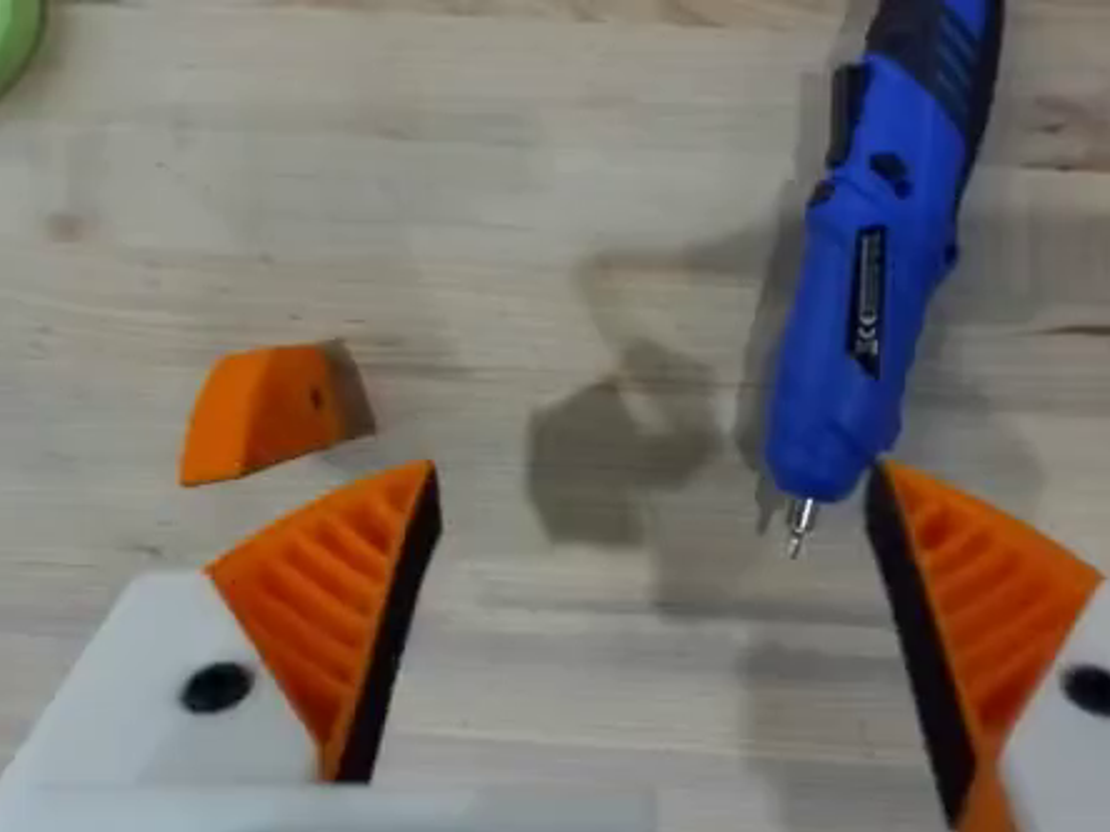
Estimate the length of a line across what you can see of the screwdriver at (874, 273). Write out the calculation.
Physical size ≈ 4.7 cm
Endpoints: (803, 259), (936, 286)
Size in pixels = √((936 − 803)² + (286 − 259)²) = 136 px
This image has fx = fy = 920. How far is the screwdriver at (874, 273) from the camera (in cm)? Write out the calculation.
Distance = focal length × physical size / size in pixels = 920 × 4.7 / 136 = 31.8 cm
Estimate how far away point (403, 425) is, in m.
0.364
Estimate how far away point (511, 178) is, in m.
0.349
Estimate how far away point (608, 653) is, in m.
0.375
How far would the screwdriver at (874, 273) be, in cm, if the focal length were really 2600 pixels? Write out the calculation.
Distance = focal length × physical size / size in pixels = 2600 × 4.7 / 136 = 89.9 cm
